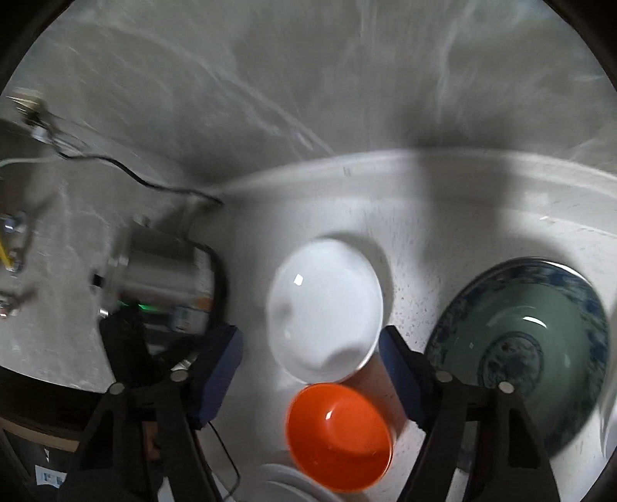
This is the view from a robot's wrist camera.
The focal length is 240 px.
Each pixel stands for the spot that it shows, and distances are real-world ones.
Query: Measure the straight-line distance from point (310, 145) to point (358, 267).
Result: 12.6 cm
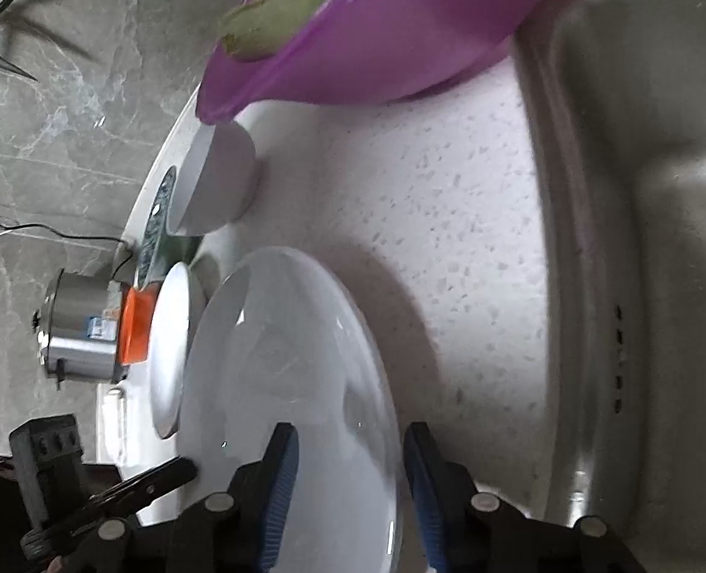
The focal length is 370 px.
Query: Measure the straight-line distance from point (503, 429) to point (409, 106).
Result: 15.4 cm
